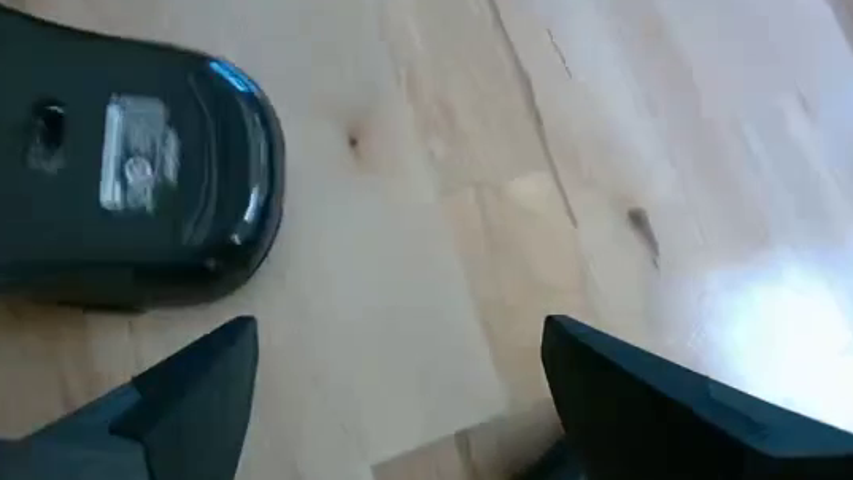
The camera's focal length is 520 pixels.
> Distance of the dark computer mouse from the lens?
10.4 cm
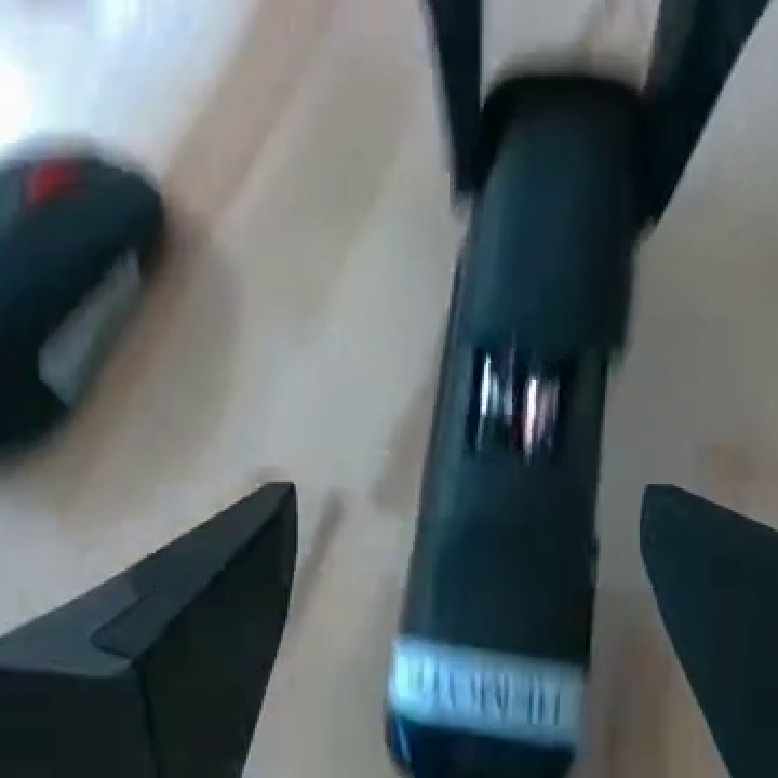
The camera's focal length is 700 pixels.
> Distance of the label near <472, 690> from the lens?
14.5 cm
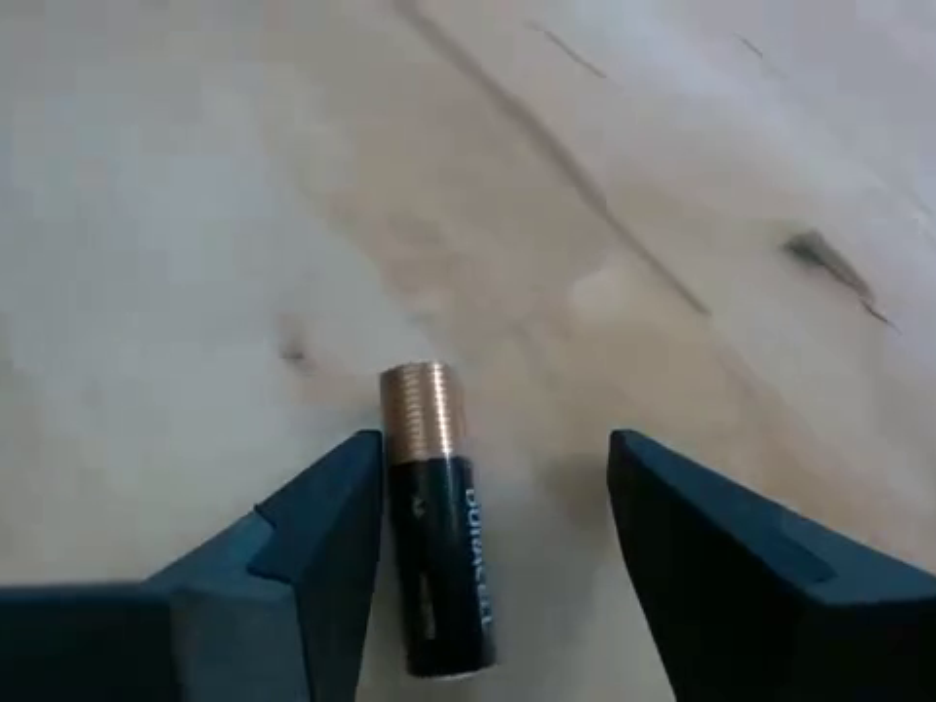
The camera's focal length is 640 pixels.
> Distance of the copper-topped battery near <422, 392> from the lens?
11.1 cm
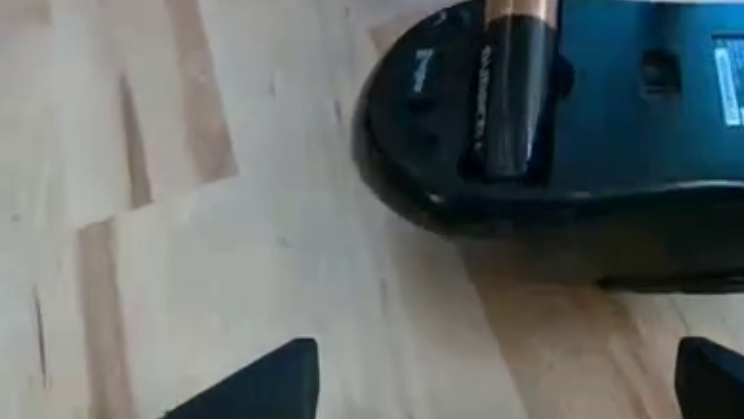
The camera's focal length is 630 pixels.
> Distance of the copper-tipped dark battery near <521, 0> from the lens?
11.3 cm
